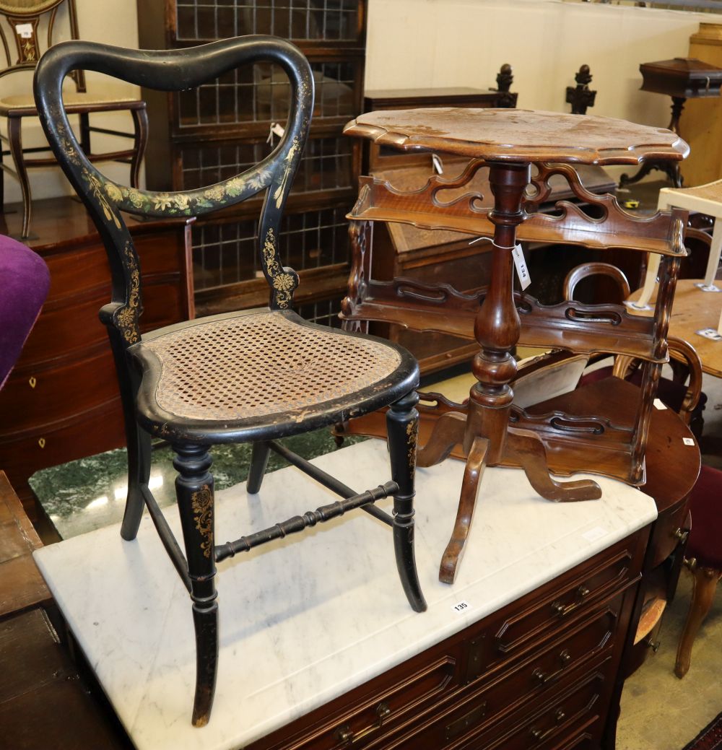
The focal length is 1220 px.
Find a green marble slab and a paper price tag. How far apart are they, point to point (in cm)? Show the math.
Green marble slab: at (108, 481), depth: about 238.6 cm
Paper price tag: at (520, 267), depth: about 195.2 cm
Offset across the image: about 83.9 cm
Depth offset = 238.6 - 195.2 = 43.4 cm
Distance = sqrt(offset across the image^2 + depth offset^2) = sqrt(83.9^2 + 43.4^2) = 94.5 cm
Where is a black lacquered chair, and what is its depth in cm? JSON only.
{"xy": [234, 346], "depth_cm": 167.9}
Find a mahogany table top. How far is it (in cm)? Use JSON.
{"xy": [518, 134], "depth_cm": 162.4}
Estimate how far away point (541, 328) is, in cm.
199.2
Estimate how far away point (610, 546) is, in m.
1.896
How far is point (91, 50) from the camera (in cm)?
161.4
